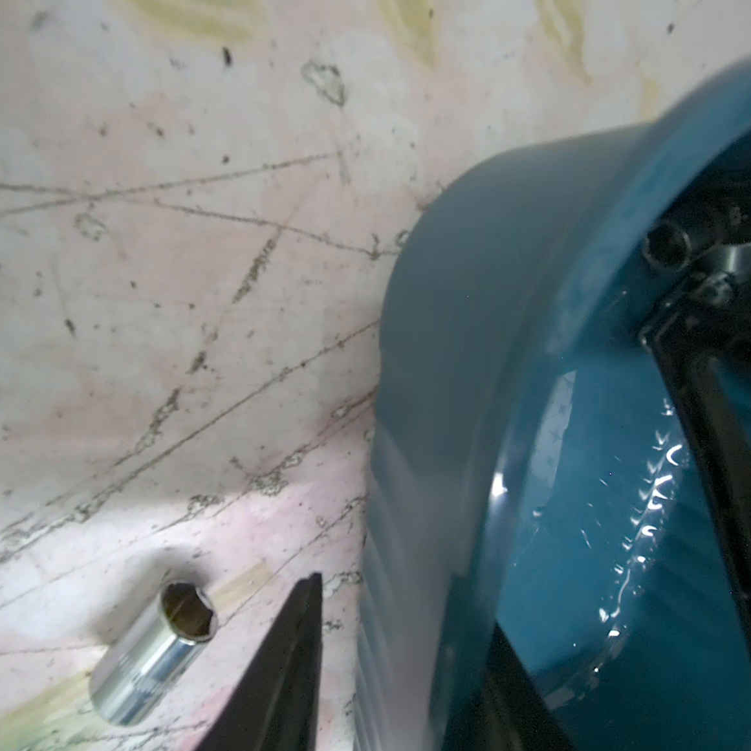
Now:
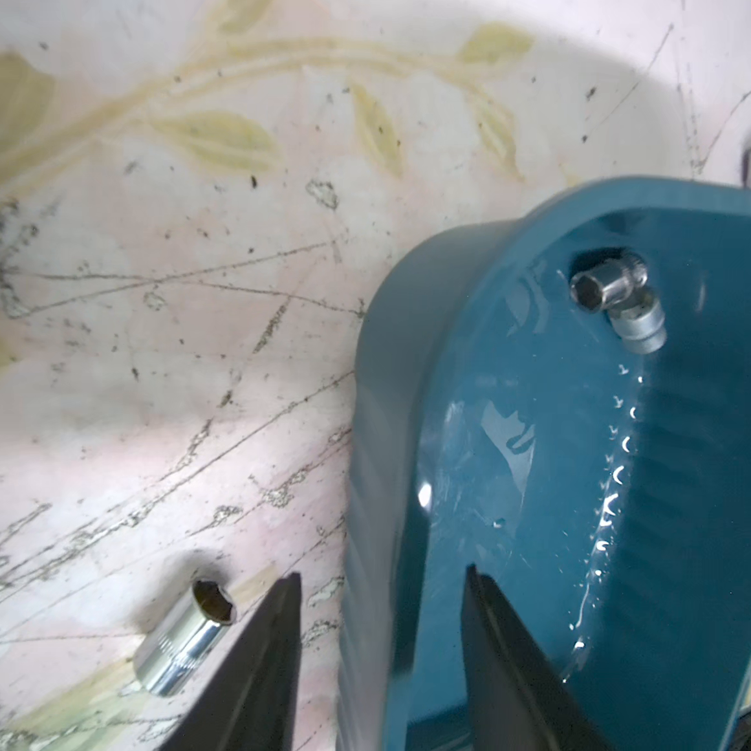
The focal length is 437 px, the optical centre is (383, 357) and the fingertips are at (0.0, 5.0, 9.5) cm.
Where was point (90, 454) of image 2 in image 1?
[15, 433]
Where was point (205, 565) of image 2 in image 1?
[179, 565]
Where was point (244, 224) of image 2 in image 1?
[215, 120]
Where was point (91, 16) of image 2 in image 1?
out of view
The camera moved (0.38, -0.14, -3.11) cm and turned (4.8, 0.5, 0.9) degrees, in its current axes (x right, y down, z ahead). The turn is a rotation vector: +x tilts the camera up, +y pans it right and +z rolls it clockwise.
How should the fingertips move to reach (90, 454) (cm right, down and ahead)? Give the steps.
In image 1: (15, 433)
Lens distortion: small
Without the rotation = (15, 433) rotated by (-4.8, -0.5, -0.9) degrees = (3, 478)
Shift in x = 3 - 90 = -87 px
Pixels from centre = 3 - 383 = -380 px
Depth = (focal length * move right - pixels from centre * move ahead) / shift = (437 * 0.38 - (-380) * (-3.11)) / (-87) = (166.06 - 1181.8) / (-87) = -1015.74 / (-87) = 11.7 cm
Right of the camera: about -7.9 cm
Down from the camera: about 2.4 cm
From the fingertips = (right, down, depth) - fingertips = (-7.9, 2.4, 11.7) - (0.0, 5.0, 9.5) = (-7.9, -2.6, 2.2) cm
Between the fingers? no
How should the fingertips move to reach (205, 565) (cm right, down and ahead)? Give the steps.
In image 1: (179, 565)
Lens distortion: small
Without the rotation = (179, 565) rotated by (-4.8, -0.5, -0.9) degrees = (169, 616)
Shift in y = 616 - 565 = 51 px
Pixels from centre = 616 - 357 = 259 px
Depth = (focal length * move down - pixels from centre * move ahead) / shift = (437 * (-0.14) - 259 * (-3.11)) / 51 = (-61.18 - (-805.49)) / 51 = 744.31 / 51 = 14.6 cm
Right of the camera: about -6.0 cm
Down from the camera: about 6.5 cm
From the fingertips = (right, down, depth) - fingertips = (-6.0, 6.5, 14.6) - (0.0, 5.0, 9.5) = (-6.0, 1.5, 5.1) cm
Between the fingers? no
